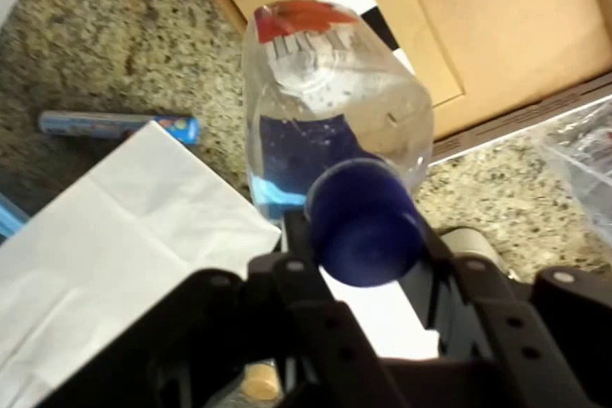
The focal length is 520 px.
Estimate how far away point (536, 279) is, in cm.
12.4
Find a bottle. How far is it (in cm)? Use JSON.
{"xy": [338, 96], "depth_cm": 18.7}
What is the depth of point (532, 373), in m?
0.08
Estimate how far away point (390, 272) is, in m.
0.15
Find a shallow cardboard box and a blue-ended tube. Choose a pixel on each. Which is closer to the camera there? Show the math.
Shallow cardboard box: pixel (522, 18), depth ≈ 53.5 cm
Blue-ended tube: pixel (109, 126), depth ≈ 70.2 cm
Compare the depths: 53.5 < 70.2
Closer to the camera: shallow cardboard box
